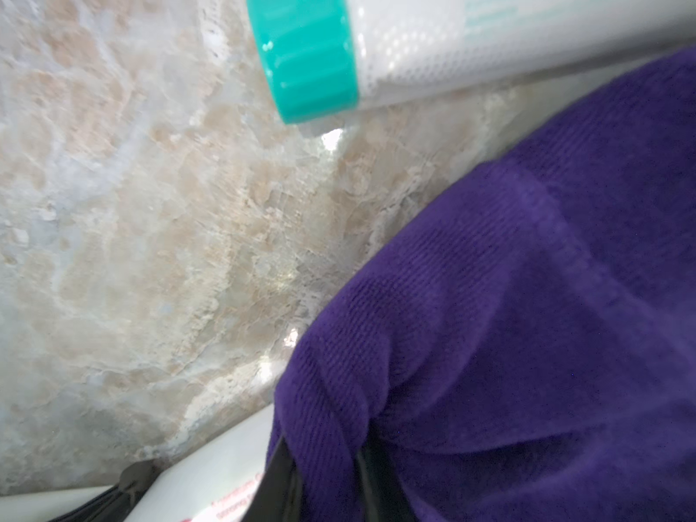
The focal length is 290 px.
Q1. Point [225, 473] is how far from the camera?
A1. Somewhere near 11.2 centimetres.

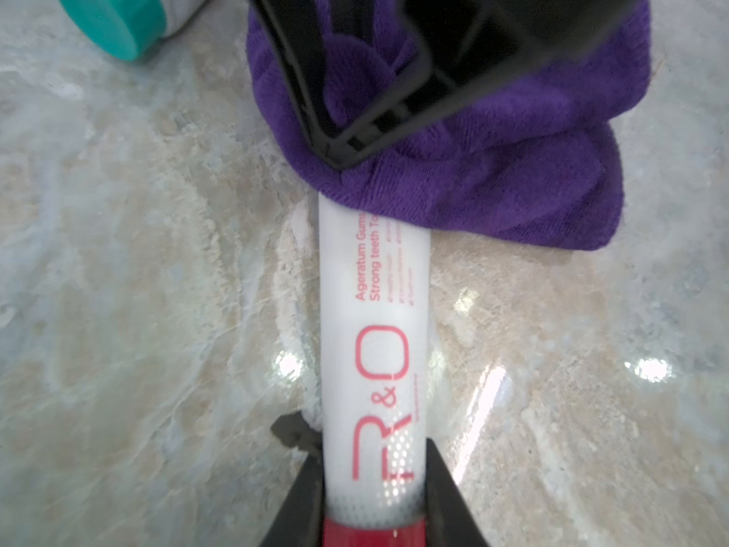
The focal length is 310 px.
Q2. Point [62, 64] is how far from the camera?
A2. Somewhere near 12.8 centimetres.

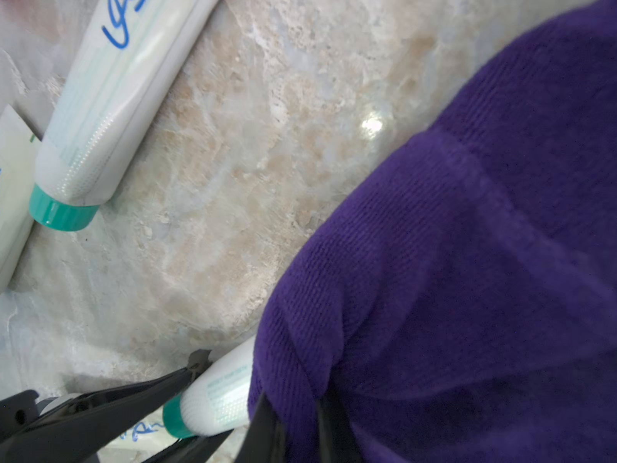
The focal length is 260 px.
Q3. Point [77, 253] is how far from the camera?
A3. Somewhere near 18.3 centimetres.

